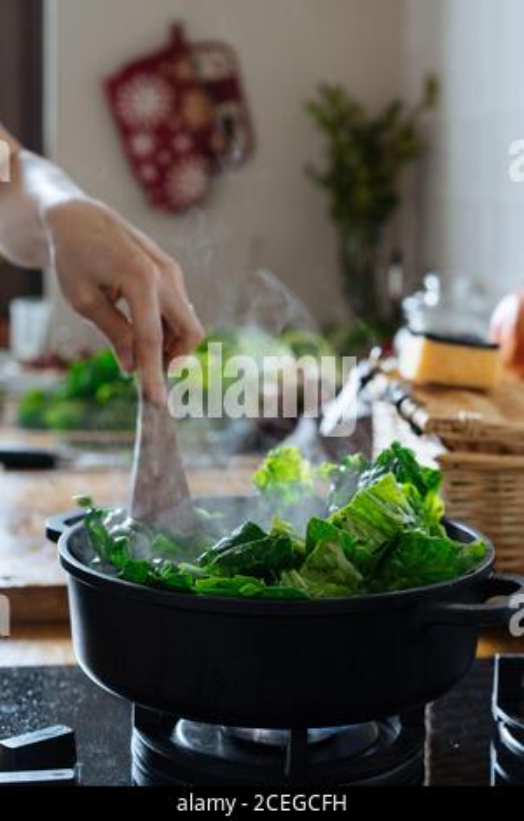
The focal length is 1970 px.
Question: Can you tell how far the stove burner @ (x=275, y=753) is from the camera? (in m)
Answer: approximately 1.26 metres

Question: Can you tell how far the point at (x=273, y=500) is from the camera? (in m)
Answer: approximately 1.42 metres

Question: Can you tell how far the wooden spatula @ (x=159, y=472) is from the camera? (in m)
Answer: approximately 1.45 metres

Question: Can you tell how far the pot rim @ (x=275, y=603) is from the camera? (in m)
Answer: approximately 1.16 metres

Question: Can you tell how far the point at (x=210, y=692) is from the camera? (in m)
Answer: approximately 1.19 metres

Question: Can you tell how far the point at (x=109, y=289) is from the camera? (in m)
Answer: approximately 1.54 metres

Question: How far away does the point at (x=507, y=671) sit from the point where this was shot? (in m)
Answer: approximately 1.33 metres

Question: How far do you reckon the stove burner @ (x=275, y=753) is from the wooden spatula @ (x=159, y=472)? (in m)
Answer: approximately 0.27 metres

